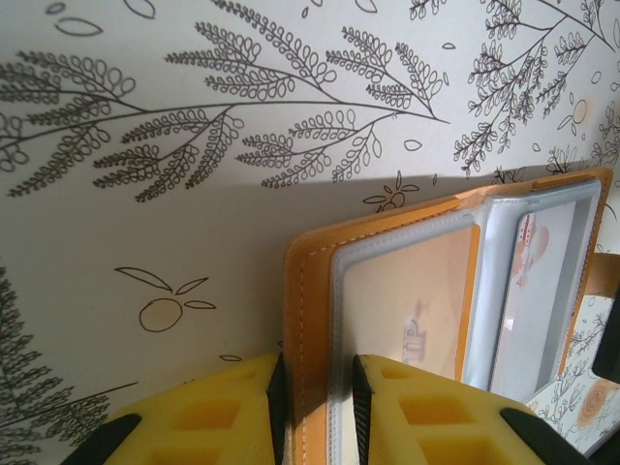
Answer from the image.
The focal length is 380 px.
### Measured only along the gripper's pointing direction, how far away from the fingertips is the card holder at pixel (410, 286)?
1.6 centimetres

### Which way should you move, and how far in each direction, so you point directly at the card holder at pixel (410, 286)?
2.4 centimetres to the right / 1.4 centimetres up

